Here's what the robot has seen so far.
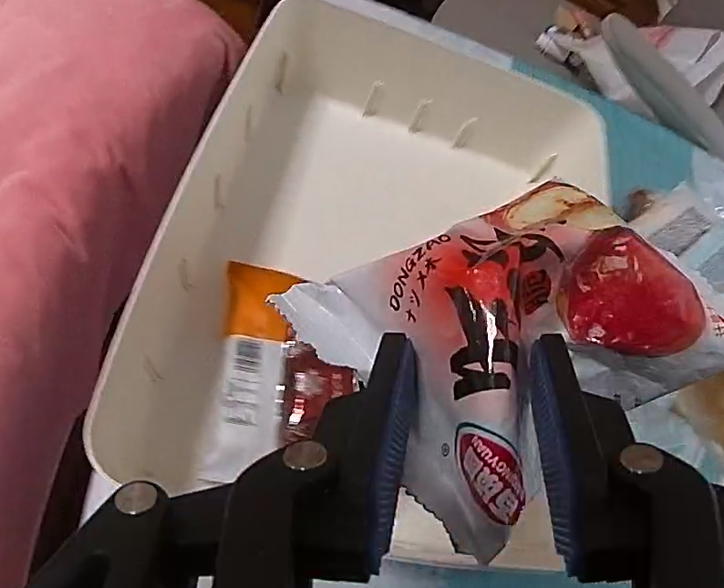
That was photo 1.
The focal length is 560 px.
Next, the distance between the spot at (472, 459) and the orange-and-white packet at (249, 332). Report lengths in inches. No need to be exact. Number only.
9
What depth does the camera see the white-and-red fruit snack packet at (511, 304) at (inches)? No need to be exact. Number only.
4
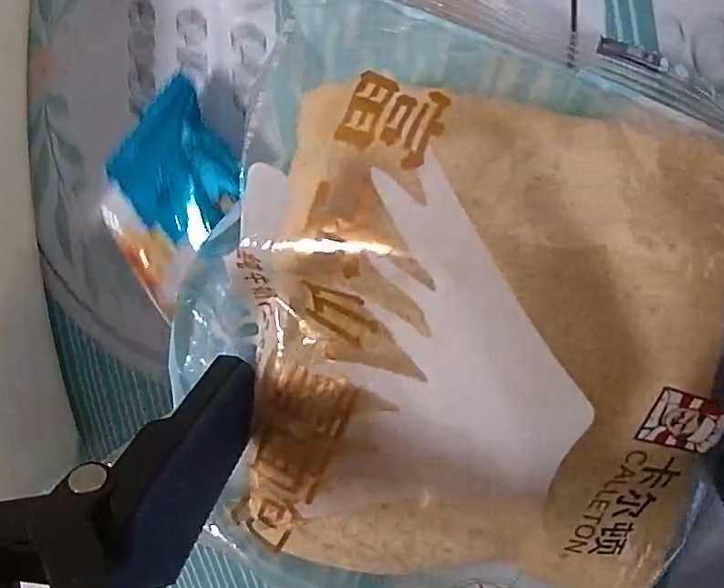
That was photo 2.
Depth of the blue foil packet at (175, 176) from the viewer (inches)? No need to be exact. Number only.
5
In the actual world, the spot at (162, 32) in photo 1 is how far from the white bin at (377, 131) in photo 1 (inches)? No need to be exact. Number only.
13
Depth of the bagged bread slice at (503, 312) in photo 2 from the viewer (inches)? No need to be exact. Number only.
3
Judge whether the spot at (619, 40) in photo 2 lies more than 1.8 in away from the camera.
yep
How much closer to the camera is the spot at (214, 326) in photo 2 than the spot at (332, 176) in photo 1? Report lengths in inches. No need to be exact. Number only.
11
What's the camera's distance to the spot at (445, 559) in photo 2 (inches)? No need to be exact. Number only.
4
